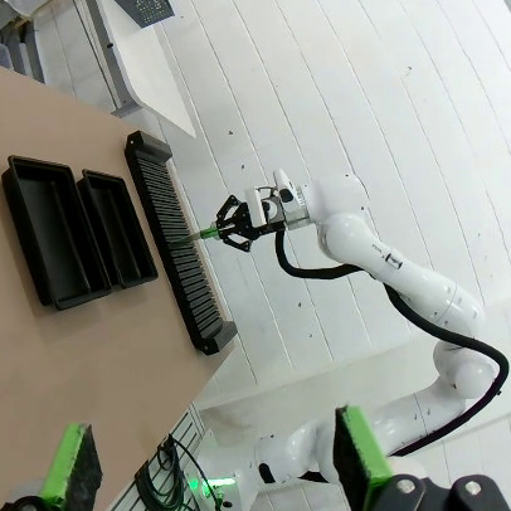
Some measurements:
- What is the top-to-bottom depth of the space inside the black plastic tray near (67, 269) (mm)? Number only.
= 26
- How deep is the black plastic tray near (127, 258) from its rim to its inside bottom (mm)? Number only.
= 24
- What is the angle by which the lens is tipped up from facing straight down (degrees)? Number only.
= 80
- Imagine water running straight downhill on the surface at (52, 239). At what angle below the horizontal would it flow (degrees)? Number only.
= 1
